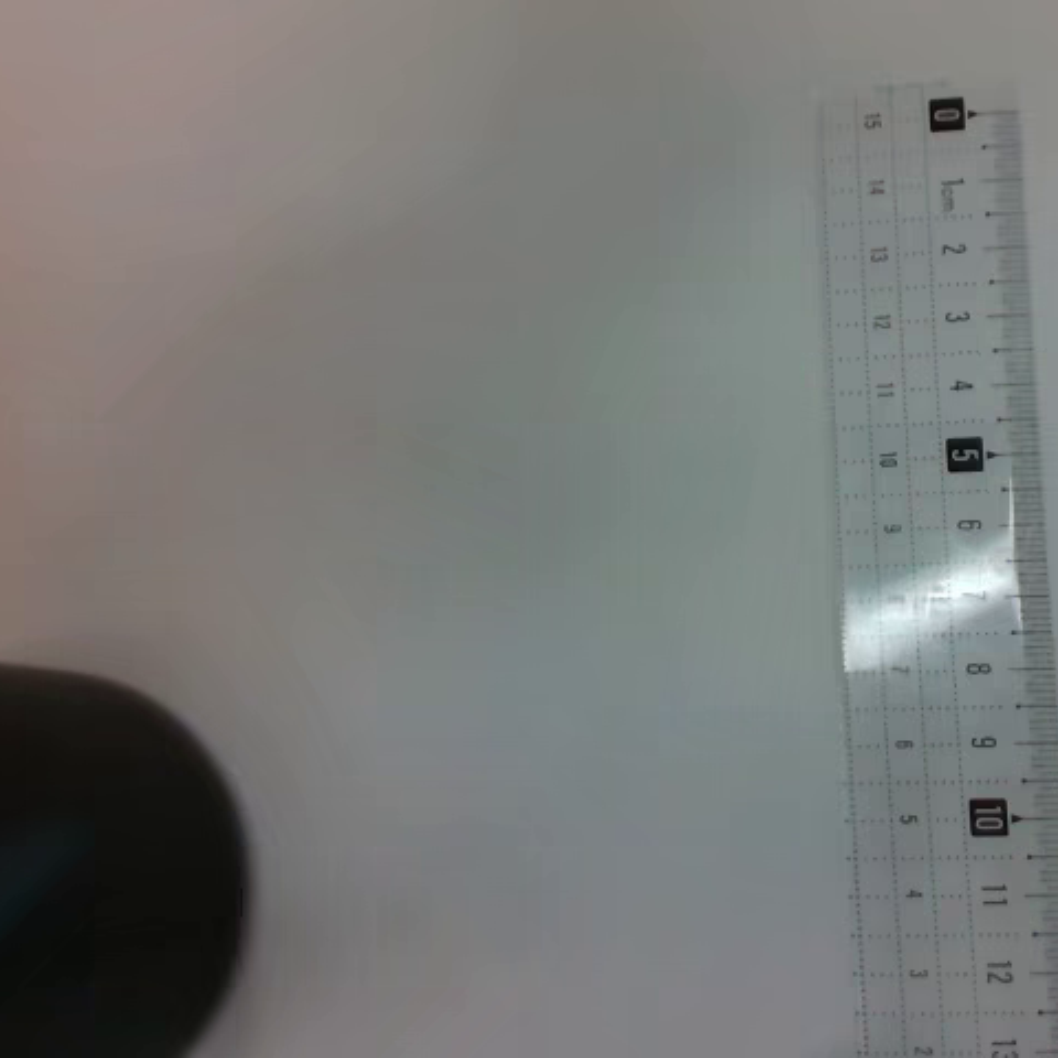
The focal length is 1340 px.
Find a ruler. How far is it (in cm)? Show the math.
Pixel: (951, 596)
Endpoints: (840, 579), (1047, 568)
Span in the image = √((1047 - 840)² + (579 - 568)²) = 207 px
Real span ≈ 3.6 cm
Depth = focal length · real span / span in the image = 1340 · 3.6 / 207 = 23.3 cm
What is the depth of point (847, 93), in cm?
25.8
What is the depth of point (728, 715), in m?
0.240
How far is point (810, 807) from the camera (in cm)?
23.6
